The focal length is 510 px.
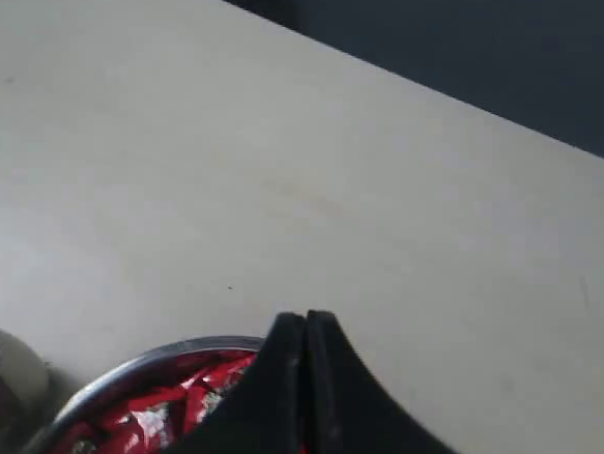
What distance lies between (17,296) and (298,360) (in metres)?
0.330

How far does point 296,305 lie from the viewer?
1.186ft

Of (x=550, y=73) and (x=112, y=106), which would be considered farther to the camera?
(x=550, y=73)

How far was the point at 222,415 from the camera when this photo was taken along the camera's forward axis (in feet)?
0.248

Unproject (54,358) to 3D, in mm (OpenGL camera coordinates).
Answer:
(-160, -85, -339)

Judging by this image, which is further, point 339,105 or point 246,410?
point 339,105

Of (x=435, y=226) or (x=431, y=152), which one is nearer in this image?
(x=435, y=226)

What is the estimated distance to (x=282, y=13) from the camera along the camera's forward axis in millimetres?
820

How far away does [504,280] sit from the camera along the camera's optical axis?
1.234ft

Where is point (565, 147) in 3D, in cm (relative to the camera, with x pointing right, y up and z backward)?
(22.9, 6.9, -44.4)

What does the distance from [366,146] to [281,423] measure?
38.1 cm

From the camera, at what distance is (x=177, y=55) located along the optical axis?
0.488 m

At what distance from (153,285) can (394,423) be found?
0.316 metres

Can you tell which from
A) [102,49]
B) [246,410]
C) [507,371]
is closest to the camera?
[246,410]

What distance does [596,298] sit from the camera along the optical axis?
0.371 metres

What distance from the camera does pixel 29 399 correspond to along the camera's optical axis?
298 millimetres

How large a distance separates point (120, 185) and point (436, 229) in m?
0.252

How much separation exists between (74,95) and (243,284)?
242 mm

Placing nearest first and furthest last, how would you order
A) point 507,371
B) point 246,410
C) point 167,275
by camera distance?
1. point 246,410
2. point 507,371
3. point 167,275

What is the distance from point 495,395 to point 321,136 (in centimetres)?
24.1

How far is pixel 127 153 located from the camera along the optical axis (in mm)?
425

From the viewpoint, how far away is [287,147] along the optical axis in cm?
43.4

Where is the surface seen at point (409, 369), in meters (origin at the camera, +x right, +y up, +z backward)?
(0.071, -0.094, -0.341)
